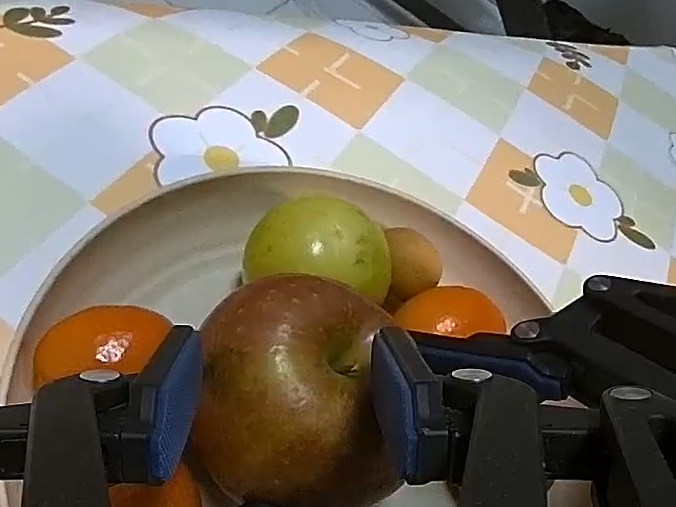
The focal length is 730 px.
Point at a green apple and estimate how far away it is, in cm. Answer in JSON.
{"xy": [327, 237], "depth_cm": 21.7}
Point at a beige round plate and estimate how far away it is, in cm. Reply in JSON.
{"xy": [169, 254], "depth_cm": 23.0}
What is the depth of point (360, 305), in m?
0.171
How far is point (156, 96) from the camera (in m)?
0.296
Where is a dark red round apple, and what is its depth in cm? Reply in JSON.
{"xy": [284, 423], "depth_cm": 14.9}
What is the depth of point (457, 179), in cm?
32.3
